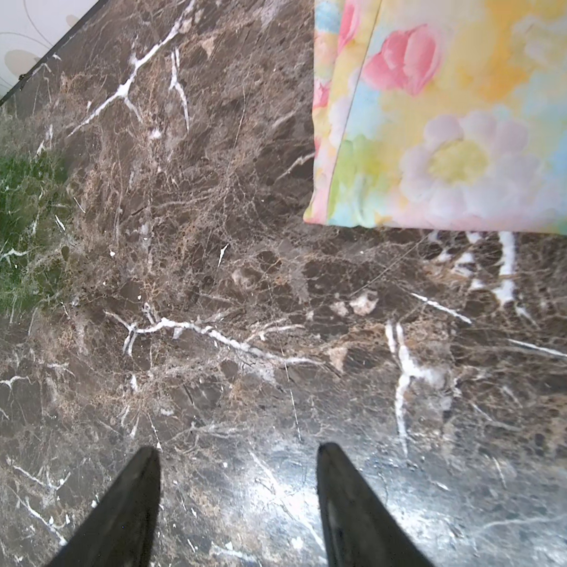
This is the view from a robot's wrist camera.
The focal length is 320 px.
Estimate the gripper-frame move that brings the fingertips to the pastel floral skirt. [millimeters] Right: 114 mm, then up: 87 mm, then forward: 94 mm.
